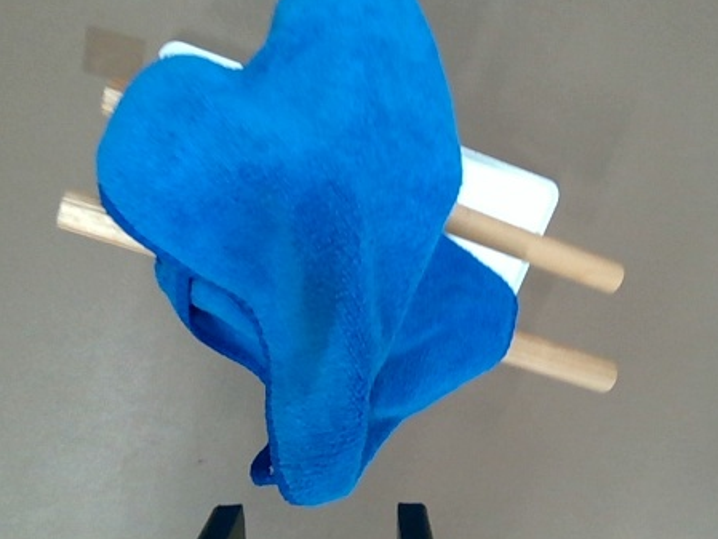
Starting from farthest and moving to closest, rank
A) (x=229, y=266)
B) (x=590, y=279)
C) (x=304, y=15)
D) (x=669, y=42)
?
(x=669, y=42)
(x=590, y=279)
(x=304, y=15)
(x=229, y=266)

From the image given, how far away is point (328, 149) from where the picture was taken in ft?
0.62

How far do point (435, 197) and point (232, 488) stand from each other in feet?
0.96

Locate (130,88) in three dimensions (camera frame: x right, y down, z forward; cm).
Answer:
(-8.0, -6.3, 22.0)

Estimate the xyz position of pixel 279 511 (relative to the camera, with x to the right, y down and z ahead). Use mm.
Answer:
(-56, 168, 422)

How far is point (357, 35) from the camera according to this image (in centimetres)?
22.1

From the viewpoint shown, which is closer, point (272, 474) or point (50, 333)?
point (272, 474)

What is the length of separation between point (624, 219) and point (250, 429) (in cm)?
27.7

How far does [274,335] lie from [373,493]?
266mm

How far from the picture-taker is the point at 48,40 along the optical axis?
32.8cm

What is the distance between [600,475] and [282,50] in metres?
0.38

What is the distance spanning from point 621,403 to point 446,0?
0.29 metres

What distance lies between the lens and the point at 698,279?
413 millimetres

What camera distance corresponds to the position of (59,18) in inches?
12.81

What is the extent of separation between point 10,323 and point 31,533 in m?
0.15

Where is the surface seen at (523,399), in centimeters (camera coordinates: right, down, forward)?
(11.3, 8.9, 42.2)

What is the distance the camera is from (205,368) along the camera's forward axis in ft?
1.27

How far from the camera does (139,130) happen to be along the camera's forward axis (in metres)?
0.21

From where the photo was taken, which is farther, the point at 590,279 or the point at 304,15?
the point at 590,279

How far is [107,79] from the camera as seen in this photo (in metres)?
0.34

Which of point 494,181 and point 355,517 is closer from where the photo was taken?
point 494,181

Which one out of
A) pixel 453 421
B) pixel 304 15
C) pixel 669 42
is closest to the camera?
pixel 304 15

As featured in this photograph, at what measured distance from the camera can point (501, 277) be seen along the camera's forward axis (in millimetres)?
254
